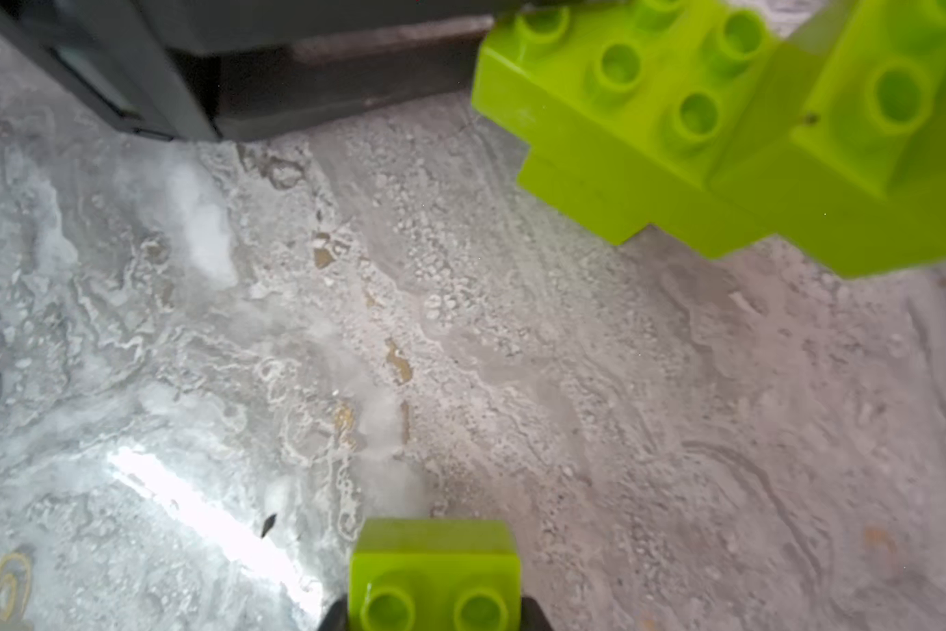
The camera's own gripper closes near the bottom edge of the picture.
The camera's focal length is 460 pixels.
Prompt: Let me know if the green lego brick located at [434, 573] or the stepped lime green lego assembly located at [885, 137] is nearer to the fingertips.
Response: green lego brick

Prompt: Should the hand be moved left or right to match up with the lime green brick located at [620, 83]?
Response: right

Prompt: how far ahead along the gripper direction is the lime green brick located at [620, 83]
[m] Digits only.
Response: 0.036

